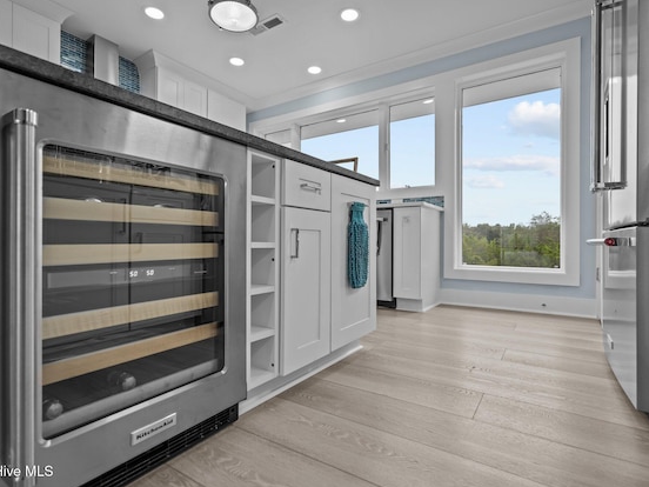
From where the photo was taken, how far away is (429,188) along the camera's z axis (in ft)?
12.2

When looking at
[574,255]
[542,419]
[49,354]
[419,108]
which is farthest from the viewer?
[419,108]

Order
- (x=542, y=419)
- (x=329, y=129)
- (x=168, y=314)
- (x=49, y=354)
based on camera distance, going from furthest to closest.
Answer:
(x=329, y=129) → (x=542, y=419) → (x=168, y=314) → (x=49, y=354)

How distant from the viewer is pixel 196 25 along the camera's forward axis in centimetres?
341

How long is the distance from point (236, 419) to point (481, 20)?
374 centimetres

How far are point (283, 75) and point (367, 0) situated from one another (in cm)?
168

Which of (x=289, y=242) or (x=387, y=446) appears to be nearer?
(x=387, y=446)

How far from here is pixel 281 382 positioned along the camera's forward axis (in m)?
1.43

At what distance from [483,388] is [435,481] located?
69cm

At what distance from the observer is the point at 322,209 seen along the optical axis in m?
1.55

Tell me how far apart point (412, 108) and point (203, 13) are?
2.30 metres

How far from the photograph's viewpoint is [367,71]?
4.15 metres

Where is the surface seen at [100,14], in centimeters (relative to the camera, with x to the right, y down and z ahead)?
(-205, -209, 324)

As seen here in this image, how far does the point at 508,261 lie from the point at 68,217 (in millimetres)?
3466

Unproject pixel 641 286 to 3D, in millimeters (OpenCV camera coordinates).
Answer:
(1047, 142, 1183)

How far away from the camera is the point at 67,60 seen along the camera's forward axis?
3457mm

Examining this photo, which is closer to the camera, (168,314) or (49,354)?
(49,354)

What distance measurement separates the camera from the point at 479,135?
3.57 m

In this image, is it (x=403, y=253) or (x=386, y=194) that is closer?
(x=403, y=253)

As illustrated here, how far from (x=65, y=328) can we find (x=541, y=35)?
4.03 metres

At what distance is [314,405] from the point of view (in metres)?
1.30

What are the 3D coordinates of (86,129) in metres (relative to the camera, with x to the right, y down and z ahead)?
(-0.50, -0.24, 0.74)

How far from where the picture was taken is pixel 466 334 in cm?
234
